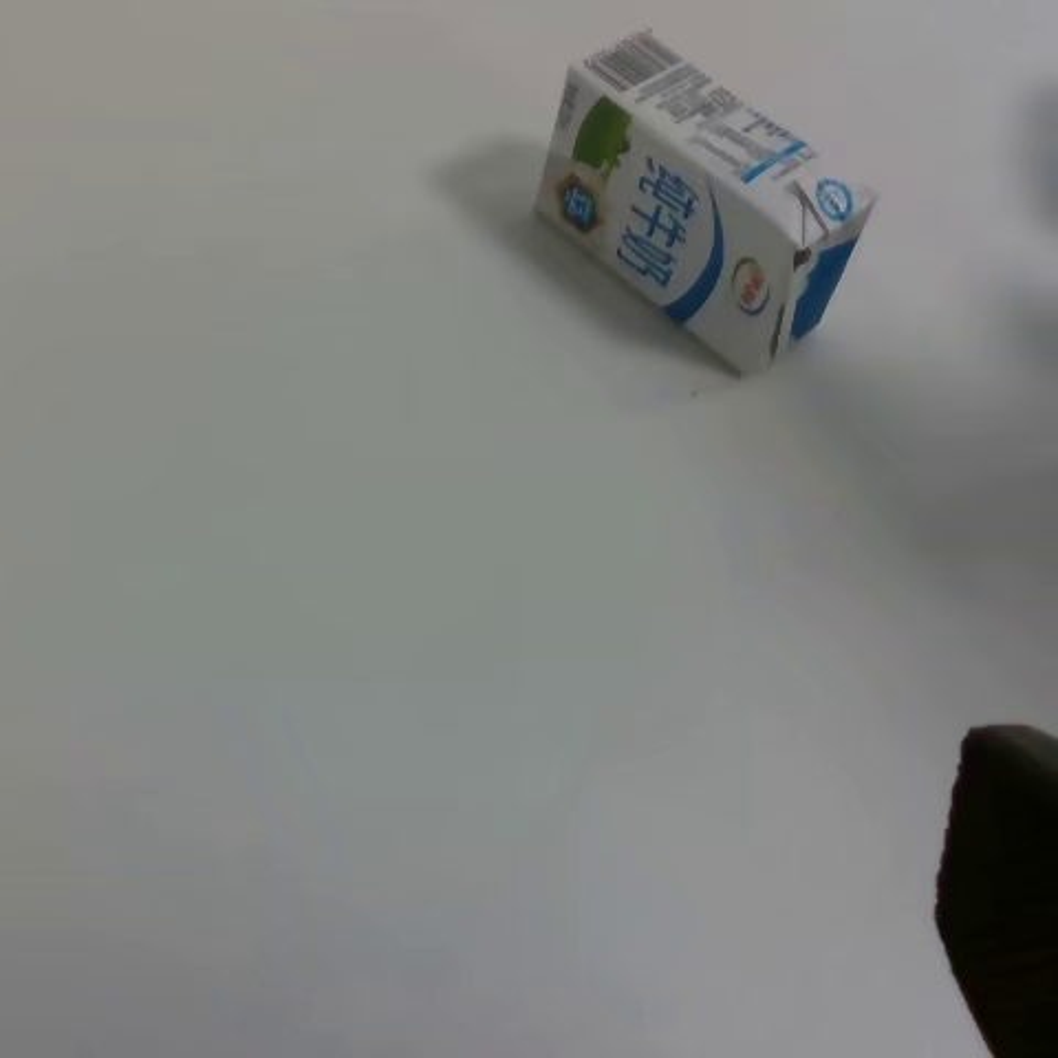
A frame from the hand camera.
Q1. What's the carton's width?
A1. The real-world width of the carton is close to 6.9 centimeters.

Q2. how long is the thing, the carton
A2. Tip to tip, the carton measures about 11.0 centimeters.

